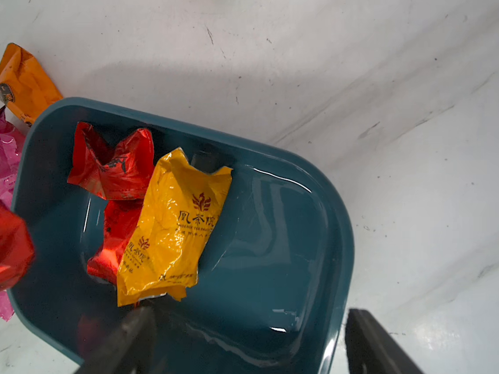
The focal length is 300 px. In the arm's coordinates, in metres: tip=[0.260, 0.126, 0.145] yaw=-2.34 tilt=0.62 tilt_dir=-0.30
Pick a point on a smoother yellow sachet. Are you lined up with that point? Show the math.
Smoother yellow sachet: pixel (185, 194)
Where the gripper would land if lowered vertically: (307, 248)
Gap right in the picture: about -0.071 m
Gap up in the picture: about 0.036 m
Picture right, in the arm's axes = (cos(yaw), sin(yaw)) = (cos(-2.34), sin(-2.34)) = (-0.696, -0.718)
Picture up, in the arm's axes = (-sin(yaw), cos(yaw)) = (0.718, -0.696)
Move = gap right * picture right + gap up * picture up = -0.071 * (-0.696, -0.718) + 0.036 * (0.718, -0.696) = (0.075, 0.026) m
Target = tip + move = (0.260, 0.126) + (0.075, 0.026) = (0.335, 0.152) m
Distance to move = sqrt(0.075^2 + 0.026^2) = 0.079 m
Lined up (within 0.02 m)? 0.079 >= 0.02, so no
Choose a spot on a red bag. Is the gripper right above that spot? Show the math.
Red bag: pixel (2, 268)
Where the gripper would land if lowered vertically: (307, 248)
Gap right in the picture: about -0.148 m
Gap up in the picture: about -0.001 m
Picture right, in the arm's axes = (cos(yaw), sin(yaw)) = (cos(-2.34), sin(-2.34)) = (-0.696, -0.718)
Picture up, in the arm's axes = (-sin(yaw), cos(yaw)) = (0.718, -0.696)
Move = gap right * picture right + gap up * picture up = -0.148 * (-0.696, -0.718) + (-0.001) * (0.718, -0.696) = (0.102, 0.107) m
Target = tip + move = (0.260, 0.126) + (0.102, 0.107) = (0.362, 0.233) m
Distance to move = sqrt(0.102^2 + 0.107^2) = 0.148 m
Lined up (within 0.02 m)? 0.148 >= 0.02, so no
